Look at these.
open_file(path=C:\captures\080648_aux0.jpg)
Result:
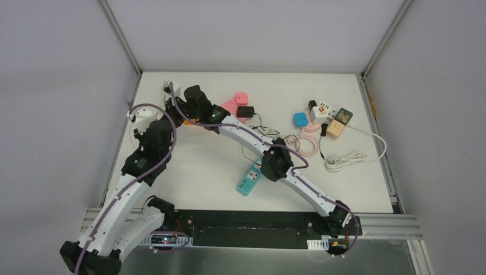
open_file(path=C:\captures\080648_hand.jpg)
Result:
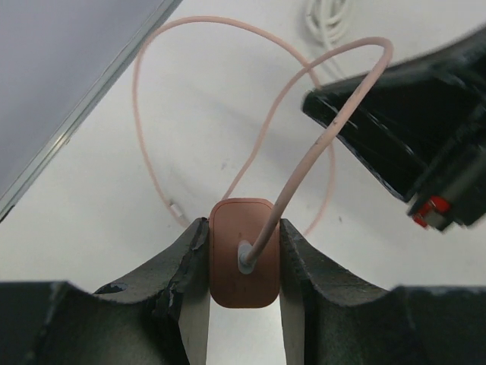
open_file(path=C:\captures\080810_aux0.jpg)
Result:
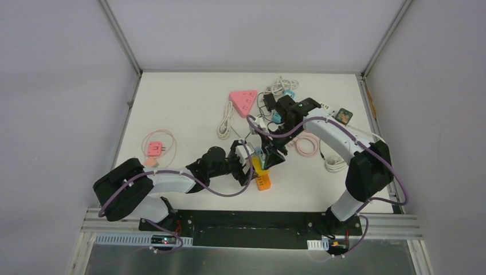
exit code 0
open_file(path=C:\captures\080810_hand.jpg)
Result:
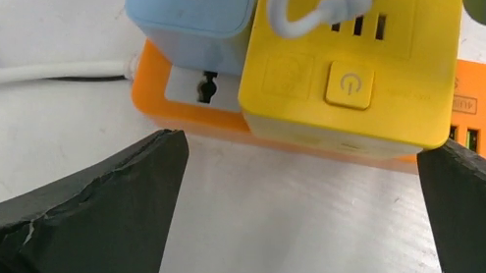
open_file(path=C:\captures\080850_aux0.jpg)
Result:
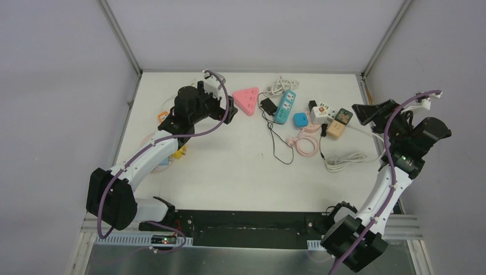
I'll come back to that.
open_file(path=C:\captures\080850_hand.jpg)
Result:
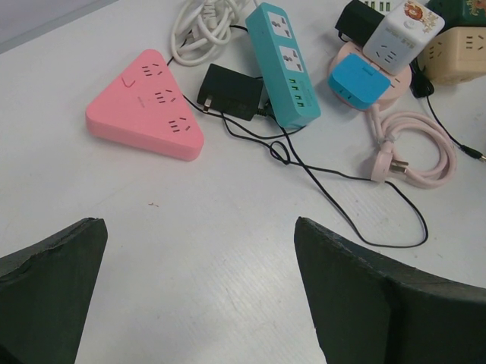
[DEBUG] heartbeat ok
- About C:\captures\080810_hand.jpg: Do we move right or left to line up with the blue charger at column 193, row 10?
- My answer: left.
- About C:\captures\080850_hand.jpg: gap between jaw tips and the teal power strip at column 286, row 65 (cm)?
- The fingertips are 31.2cm from the teal power strip at column 286, row 65.
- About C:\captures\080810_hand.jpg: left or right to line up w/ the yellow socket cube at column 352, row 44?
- I'm going with right.
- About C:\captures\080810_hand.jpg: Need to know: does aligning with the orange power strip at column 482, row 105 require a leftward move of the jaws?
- no
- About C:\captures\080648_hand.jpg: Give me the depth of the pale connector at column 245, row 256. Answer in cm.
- 12.7cm.
